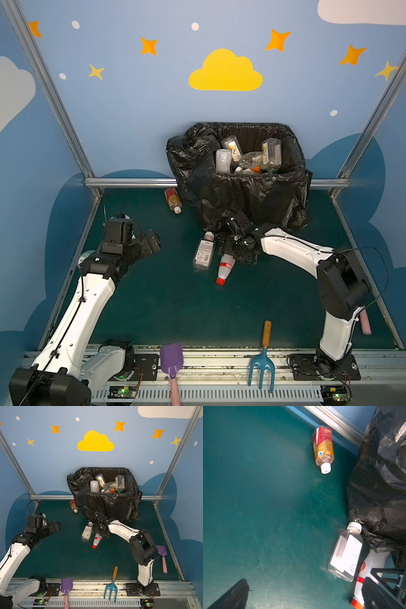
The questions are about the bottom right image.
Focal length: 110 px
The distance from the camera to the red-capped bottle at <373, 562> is 32.8 cm.
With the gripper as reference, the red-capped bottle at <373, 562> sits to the right.
